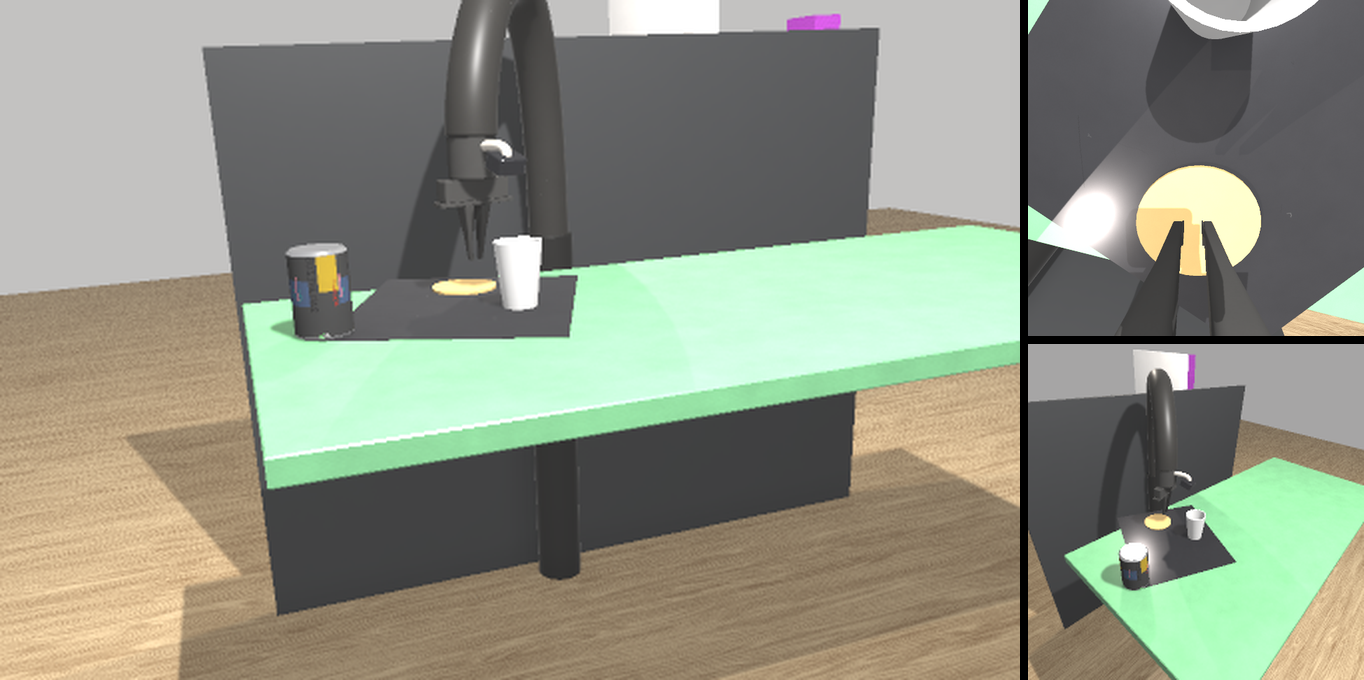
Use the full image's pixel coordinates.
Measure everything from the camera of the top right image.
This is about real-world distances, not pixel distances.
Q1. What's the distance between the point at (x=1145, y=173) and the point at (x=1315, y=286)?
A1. About 181 millimeters, straight-line.

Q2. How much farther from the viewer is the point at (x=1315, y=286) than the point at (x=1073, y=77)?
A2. The point at (x=1315, y=286) is 63 millimeters farther back.

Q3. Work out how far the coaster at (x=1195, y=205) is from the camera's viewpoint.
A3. Depth: 194 millimeters.

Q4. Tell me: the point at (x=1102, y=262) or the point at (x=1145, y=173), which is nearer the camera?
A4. The point at (x=1145, y=173) is closer.

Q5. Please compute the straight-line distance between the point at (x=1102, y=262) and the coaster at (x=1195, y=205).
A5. Roughly 507 millimeters.

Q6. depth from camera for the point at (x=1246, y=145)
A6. Its depth is about 183 millimeters.

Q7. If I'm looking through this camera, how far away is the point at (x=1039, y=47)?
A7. About 159 millimeters from the camera.

